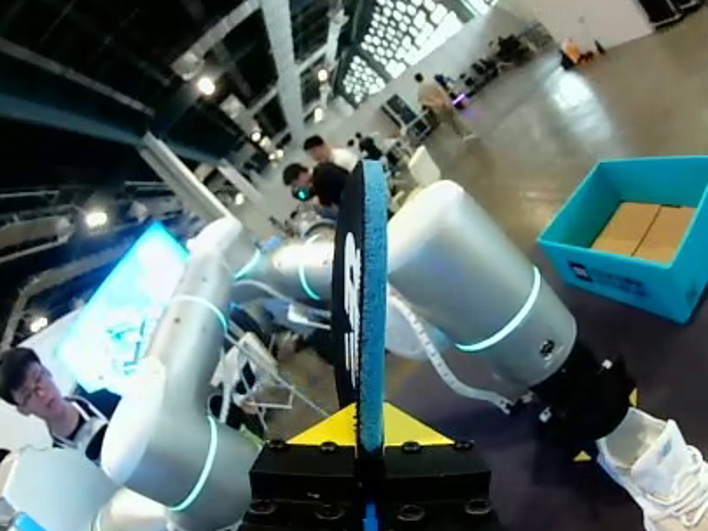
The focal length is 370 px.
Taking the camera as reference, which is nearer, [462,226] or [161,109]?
[462,226]

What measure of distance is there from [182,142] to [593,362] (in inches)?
308.69

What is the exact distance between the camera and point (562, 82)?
454.2 centimetres

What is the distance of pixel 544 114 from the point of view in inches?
164.80

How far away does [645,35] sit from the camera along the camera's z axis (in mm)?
3243

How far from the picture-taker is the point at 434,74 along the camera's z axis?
6.968 m

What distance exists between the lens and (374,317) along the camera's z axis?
8.9 centimetres

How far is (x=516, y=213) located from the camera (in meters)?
2.959

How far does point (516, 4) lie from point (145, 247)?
736.1 cm

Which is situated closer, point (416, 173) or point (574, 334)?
point (574, 334)

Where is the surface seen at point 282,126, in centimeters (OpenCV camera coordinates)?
(-158.2, -302.4, 754.0)

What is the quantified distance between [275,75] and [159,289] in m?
6.661

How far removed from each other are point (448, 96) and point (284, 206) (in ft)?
13.687

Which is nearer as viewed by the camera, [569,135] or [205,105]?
[569,135]

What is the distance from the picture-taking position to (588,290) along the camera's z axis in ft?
2.273

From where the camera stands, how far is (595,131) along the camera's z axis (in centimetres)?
280.5

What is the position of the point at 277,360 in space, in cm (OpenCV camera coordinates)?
(-109.9, 134.5, 503.4)
